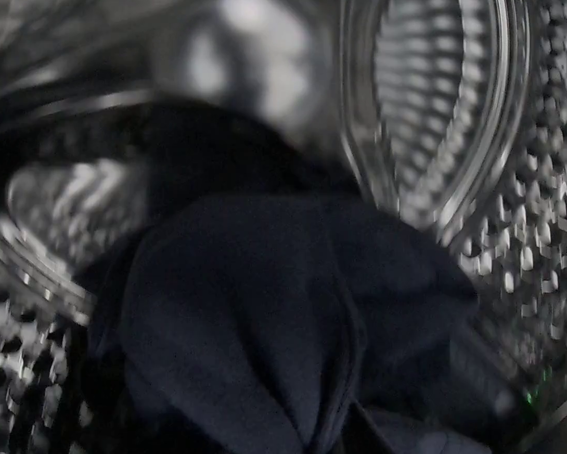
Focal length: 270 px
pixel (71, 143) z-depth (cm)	14
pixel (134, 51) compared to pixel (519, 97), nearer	pixel (134, 51)
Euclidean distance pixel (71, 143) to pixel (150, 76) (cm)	7
